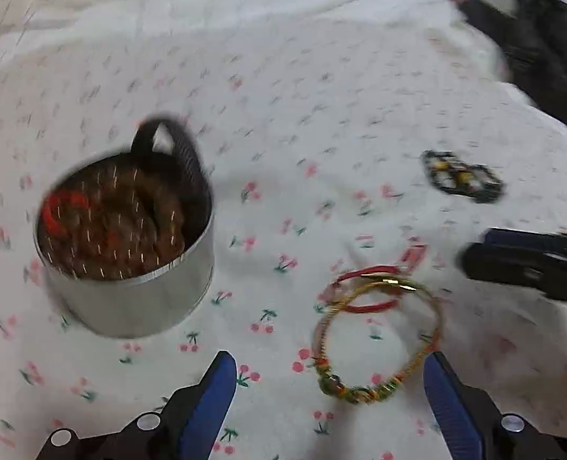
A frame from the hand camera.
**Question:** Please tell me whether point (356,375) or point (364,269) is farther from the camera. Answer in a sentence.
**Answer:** Given point (356,375) and point (364,269), the farther one from the lens is point (364,269).

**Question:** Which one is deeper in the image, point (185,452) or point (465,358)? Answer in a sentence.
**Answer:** Of point (465,358) and point (185,452), the one farther from the camera is point (465,358).

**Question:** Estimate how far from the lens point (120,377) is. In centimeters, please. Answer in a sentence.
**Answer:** From the lens, point (120,377) is about 13.0 centimeters away.

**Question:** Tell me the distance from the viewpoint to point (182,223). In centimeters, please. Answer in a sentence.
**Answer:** The estimated depth of point (182,223) from the camera is 14.5 centimeters.

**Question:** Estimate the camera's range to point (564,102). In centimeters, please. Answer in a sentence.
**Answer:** The range from the camera to point (564,102) is 50.8 centimeters.

